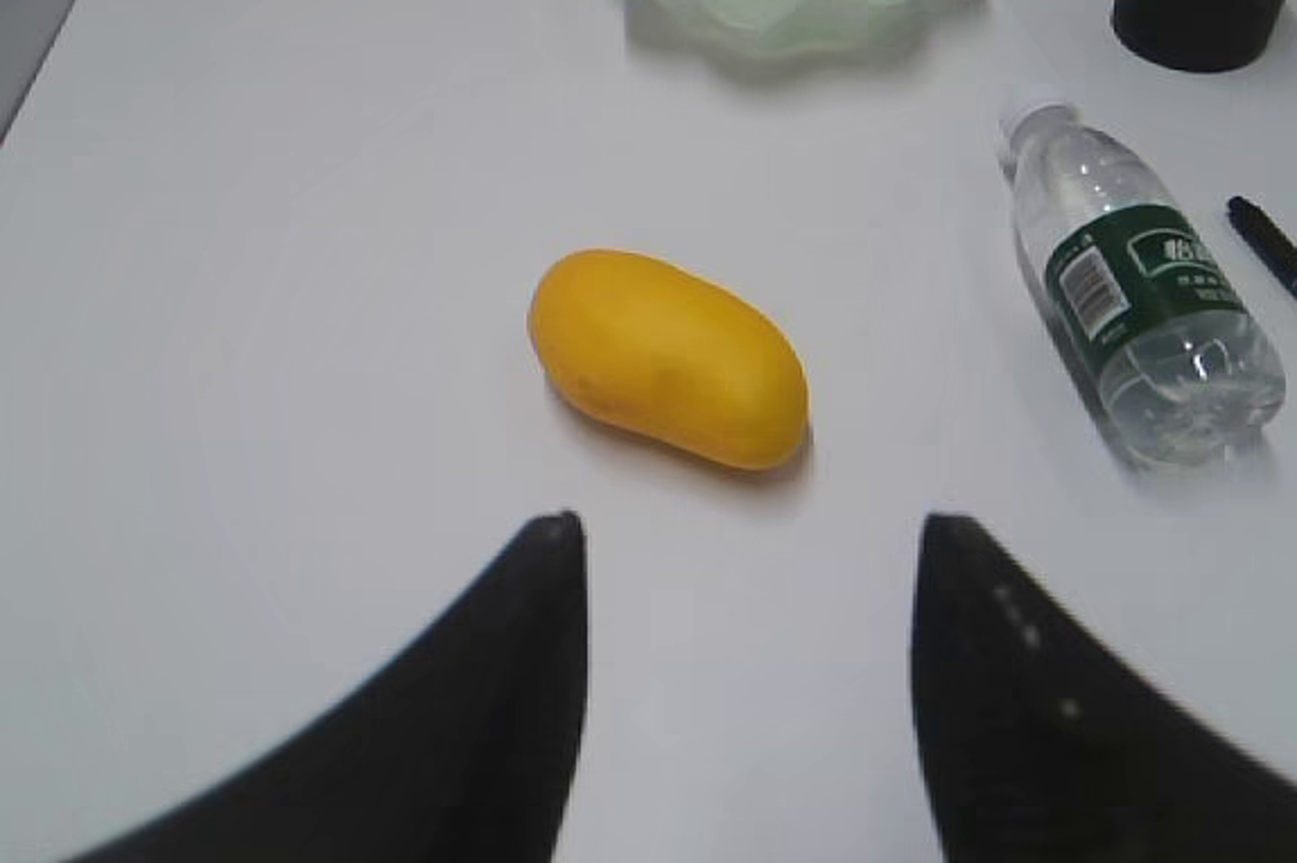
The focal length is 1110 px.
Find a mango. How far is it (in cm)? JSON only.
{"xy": [669, 355], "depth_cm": 39.1}
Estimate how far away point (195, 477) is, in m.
0.414
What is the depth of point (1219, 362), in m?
0.380
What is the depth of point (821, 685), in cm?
35.8
